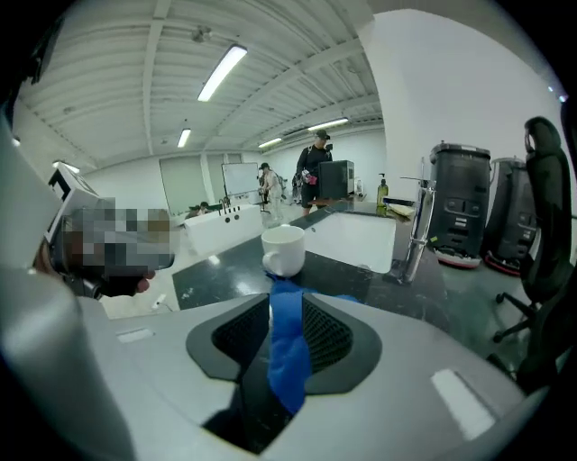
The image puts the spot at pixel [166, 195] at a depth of 3.86m.
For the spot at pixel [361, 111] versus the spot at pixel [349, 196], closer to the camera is the spot at pixel [349, 196].
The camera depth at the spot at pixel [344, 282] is 0.22m.
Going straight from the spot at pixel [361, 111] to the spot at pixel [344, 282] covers 4.70m.
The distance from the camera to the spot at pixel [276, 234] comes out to 0.28m.
